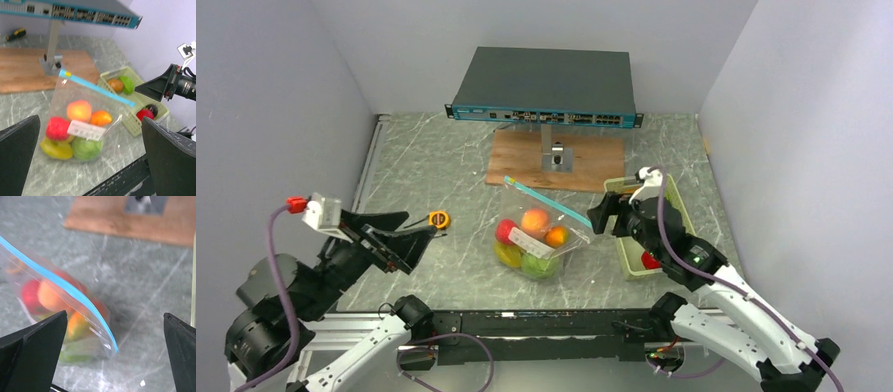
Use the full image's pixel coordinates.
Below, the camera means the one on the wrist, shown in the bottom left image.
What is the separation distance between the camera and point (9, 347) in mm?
81

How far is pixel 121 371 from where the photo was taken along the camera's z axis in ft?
1.144

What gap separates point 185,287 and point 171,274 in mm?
40

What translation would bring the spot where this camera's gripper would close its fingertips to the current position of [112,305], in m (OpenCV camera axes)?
(0.020, 0.008, 0.246)

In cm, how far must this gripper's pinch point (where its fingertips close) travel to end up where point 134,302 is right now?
23.3

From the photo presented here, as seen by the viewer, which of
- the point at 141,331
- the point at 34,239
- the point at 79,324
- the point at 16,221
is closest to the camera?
the point at 79,324

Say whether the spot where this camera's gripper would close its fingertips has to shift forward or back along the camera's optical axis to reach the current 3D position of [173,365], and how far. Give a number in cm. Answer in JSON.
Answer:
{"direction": "back", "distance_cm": 3.5}

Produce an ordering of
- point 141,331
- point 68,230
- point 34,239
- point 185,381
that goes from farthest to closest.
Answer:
point 34,239, point 68,230, point 141,331, point 185,381

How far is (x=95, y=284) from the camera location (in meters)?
0.430

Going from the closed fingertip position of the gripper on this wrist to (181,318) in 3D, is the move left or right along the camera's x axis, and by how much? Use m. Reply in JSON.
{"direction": "right", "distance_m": 0.145}

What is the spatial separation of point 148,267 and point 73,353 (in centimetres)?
23.0

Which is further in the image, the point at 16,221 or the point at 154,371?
the point at 16,221

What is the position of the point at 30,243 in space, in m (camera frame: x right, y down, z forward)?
(-0.206, -0.158, 0.579)

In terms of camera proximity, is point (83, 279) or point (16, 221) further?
point (16, 221)

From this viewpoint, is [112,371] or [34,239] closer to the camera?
[112,371]

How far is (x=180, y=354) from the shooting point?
3.97 inches

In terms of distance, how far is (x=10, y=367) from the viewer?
0.265 feet

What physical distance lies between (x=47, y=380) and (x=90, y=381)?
11.32 inches

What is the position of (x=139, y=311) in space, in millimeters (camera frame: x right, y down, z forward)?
(87, 37, 362)

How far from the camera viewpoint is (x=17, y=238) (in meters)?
0.615

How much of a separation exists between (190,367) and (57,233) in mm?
525

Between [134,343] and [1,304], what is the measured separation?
42.2cm

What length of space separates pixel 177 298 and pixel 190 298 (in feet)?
0.082

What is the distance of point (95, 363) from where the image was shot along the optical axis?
0.379 m

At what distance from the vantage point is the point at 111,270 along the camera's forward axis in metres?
0.418

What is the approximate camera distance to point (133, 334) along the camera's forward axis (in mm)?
356

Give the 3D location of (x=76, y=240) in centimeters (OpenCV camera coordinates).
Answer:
(-5.8, -14.6, 49.5)
